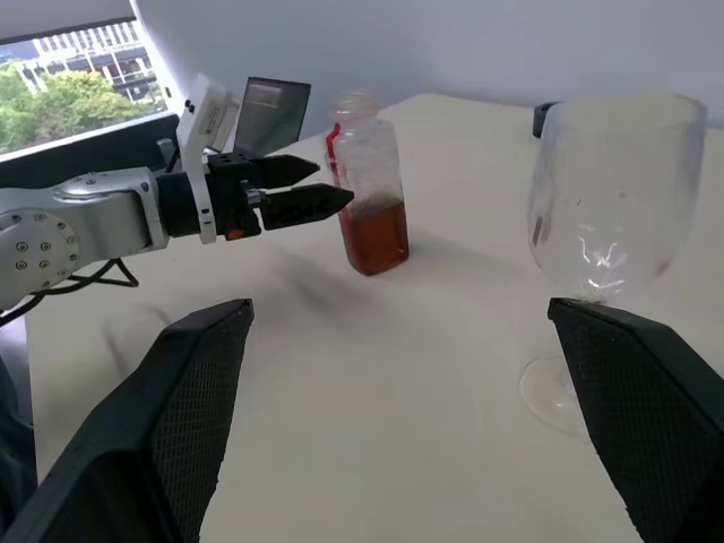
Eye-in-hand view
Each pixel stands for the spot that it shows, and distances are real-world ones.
Going straight from point column 298, row 115 to point column 690, row 424 covers 93 centimetres.
Going straight from point column 456, row 253 to point column 207, row 466 covers 38 centimetres.
Going straight from point column 355, row 313 to point column 656, row 445 covers 32 centimetres.
The photo places point column 156, row 350 at a depth of 7 centimetres.
The distance from the camera to point column 690, row 424 is 6 centimetres.
Along the camera's viewing axis, point column 207, row 466 is 7 centimetres out.
